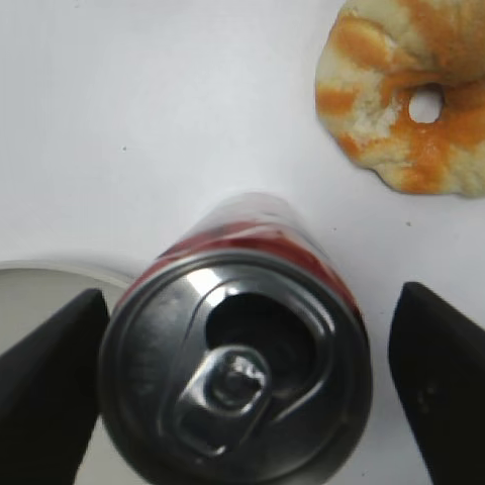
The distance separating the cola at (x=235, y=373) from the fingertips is 0.033 meters.
